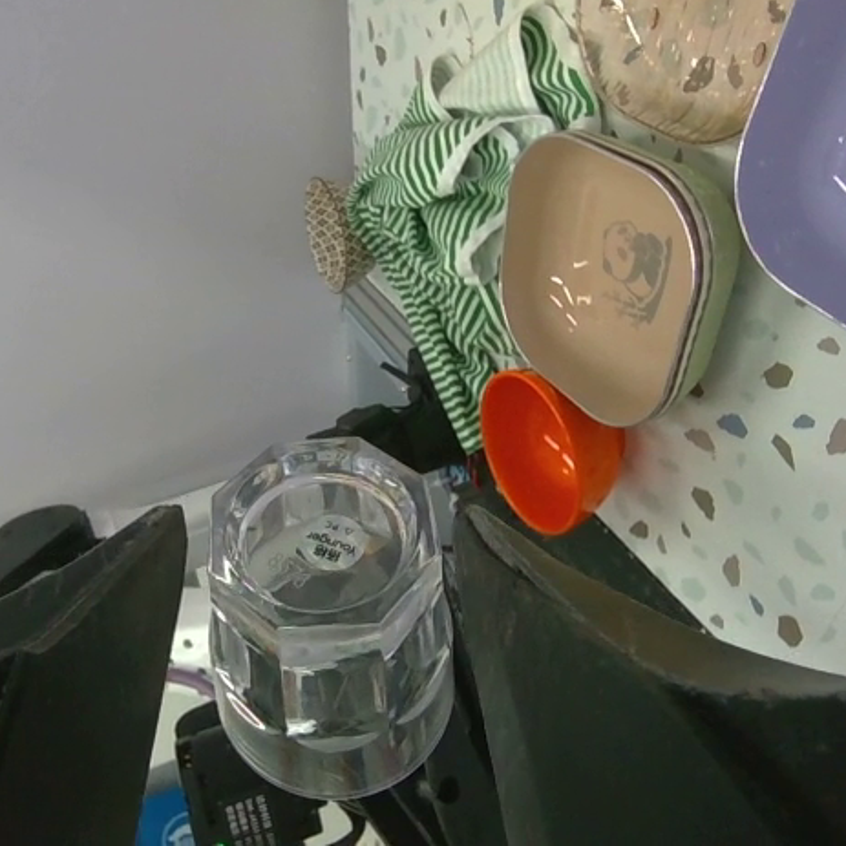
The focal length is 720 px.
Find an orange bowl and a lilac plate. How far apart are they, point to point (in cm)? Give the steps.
Orange bowl: at (532, 421), depth ≈ 49.9 cm
Lilac plate: at (815, 165), depth ≈ 28.4 cm
Difference across the image ≈ 11.6 cm
Depth difference = 49.9 - 28.4 = 21.5 cm
Straight-line distance = sqrt(difference across the image^2 + depth difference^2) = sqrt(11.6^2 + 21.5^2) = 24.4 cm
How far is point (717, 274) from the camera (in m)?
0.321
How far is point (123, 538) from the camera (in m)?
0.117
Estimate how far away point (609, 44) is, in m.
0.382
